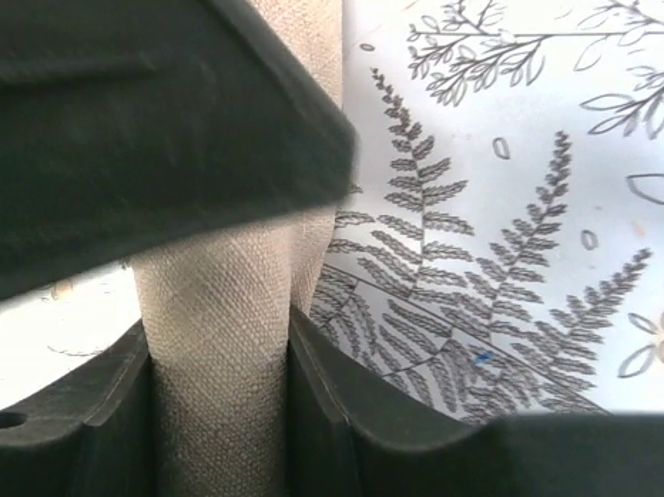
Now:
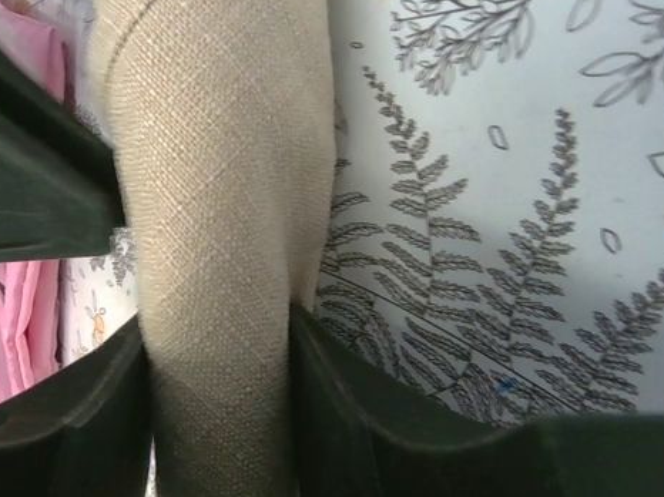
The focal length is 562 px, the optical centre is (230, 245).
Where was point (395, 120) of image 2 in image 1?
[400, 121]
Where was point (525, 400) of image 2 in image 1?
[498, 369]
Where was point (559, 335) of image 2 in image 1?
[536, 314]
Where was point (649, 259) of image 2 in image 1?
[617, 255]
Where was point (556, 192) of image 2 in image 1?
[548, 199]
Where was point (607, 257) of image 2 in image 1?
[585, 252]
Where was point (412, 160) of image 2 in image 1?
[414, 159]
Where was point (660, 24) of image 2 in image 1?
[649, 78]
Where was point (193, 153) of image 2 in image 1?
hidden
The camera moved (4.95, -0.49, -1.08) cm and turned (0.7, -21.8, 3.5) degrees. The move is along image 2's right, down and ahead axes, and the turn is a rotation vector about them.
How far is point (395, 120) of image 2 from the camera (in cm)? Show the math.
Match in image 1: (400, 121)
Lens distortion: small
With the camera's turn undone = (400, 121) rotated by (-0.7, 21.8, -3.5) degrees = (667, 82)
Shift in x = 667 − 395 = 272 px
Pixels from centre = 667 − 230 = 437 px
Depth = (focal length × move right − pixels from centre × move ahead) ÷ shift = (562 × 4.95 − 437 × (-1.08)) ÷ 272 = (2781.9 − (-471.96)) ÷ 272 = 3253.86 ÷ 272 = 12.0 cm
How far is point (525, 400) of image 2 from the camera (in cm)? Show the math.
Match in image 1: (498, 369)
Lens distortion: small
With the camera's turn undone = (498, 369) rotated by (-0.7, 21.8, -3.5) degrees = (852, 389)
Shift in x = 852 − 525 = 327 px
Pixels from centre = 852 − 230 = 622 px
Depth = (focal length × move right − pixels from centre × move ahead) ÷ shift = (562 × 4.95 − 622 × (-1.08)) ÷ 327 = (2781.9 − (-671.76)) ÷ 327 = 3453.66 ÷ 327 = 10.6 cm
